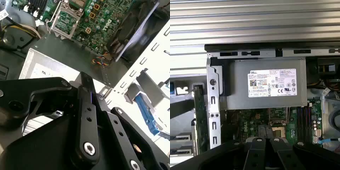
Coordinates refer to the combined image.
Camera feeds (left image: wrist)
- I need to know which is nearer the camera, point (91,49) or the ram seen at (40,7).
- The ram seen at (40,7).
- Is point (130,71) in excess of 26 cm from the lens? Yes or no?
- No.
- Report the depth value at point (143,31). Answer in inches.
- 7.5 in.
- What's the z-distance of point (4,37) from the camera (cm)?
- 32.9 cm.
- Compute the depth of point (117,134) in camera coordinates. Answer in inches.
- 3.1 in.
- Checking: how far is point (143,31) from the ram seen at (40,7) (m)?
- 0.219 m.
